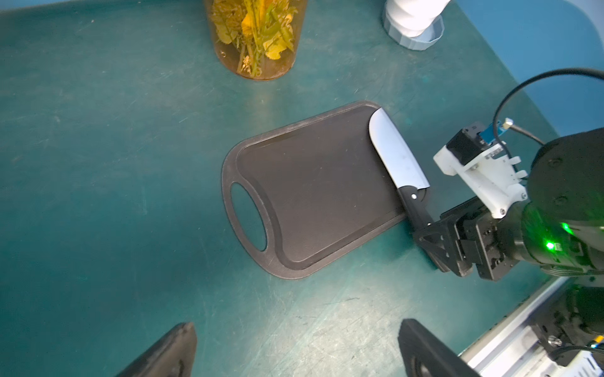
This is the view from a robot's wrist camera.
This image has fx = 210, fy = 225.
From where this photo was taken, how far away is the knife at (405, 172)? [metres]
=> 0.340m
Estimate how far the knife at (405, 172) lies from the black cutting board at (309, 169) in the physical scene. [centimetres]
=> 15.9cm
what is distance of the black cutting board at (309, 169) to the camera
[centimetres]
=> 31.7cm
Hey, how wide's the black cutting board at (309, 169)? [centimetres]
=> 24.9cm
